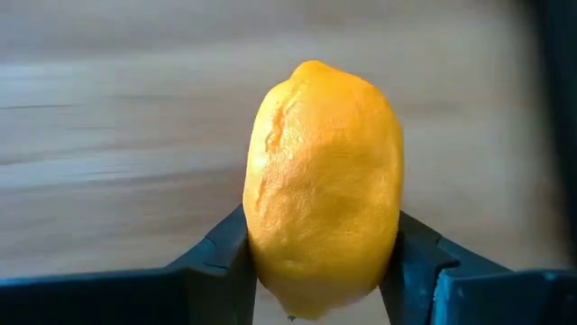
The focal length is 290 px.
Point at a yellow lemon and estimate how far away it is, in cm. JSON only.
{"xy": [323, 184], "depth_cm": 7.6}
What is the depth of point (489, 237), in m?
0.146
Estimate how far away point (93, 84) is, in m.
0.139
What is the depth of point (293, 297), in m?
0.082
